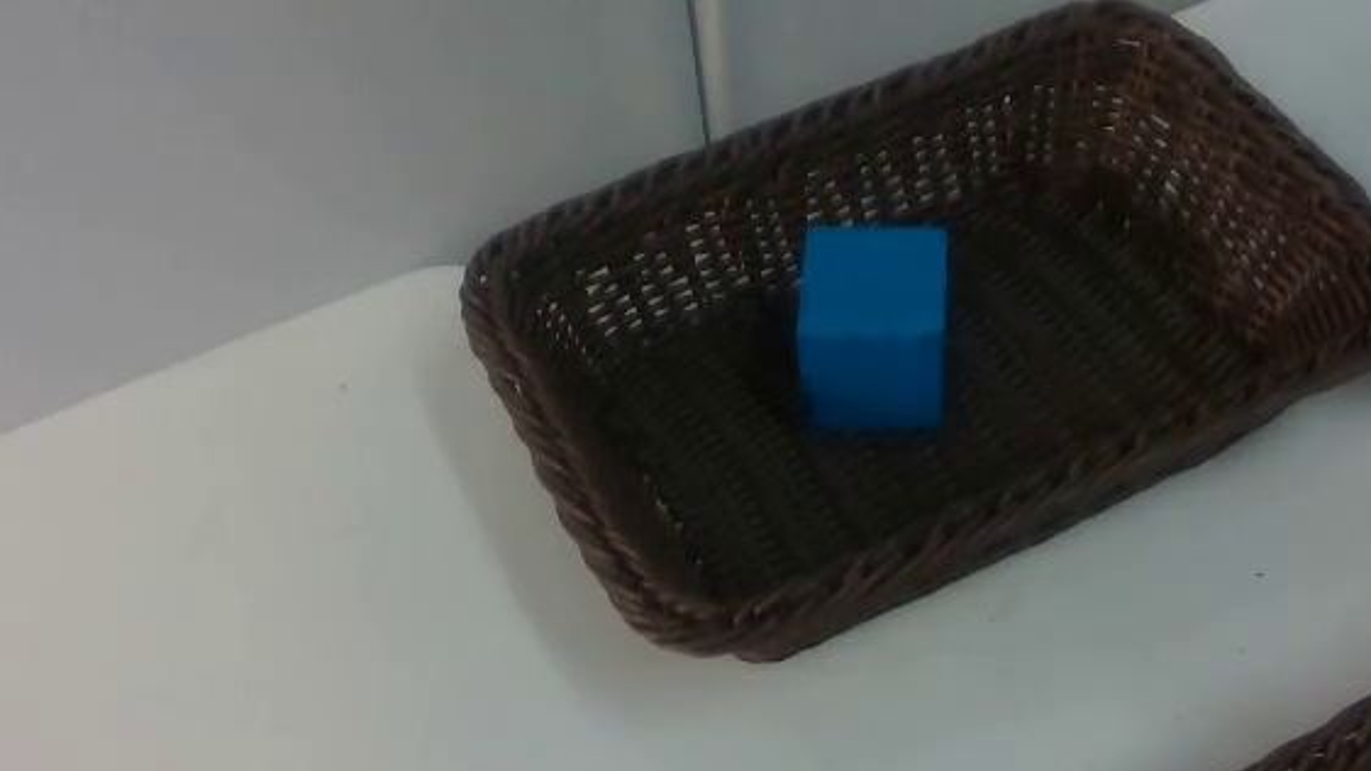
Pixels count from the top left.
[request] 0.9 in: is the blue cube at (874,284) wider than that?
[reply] Yes
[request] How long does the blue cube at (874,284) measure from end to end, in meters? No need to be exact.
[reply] 0.07 m.
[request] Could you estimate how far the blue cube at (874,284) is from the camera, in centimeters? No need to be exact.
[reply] I'd estimate 50 cm.
